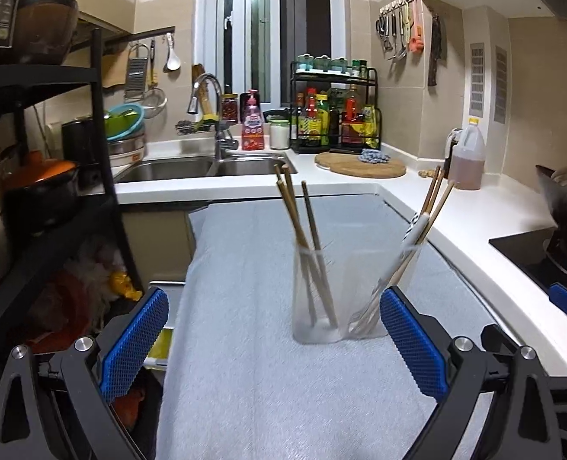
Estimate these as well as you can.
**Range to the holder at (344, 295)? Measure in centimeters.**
30.2 cm

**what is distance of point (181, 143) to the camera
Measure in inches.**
46.2 in

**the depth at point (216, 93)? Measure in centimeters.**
96.5 cm

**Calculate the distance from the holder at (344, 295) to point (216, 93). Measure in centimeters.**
98.2 cm

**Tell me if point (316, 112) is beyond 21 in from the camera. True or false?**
true

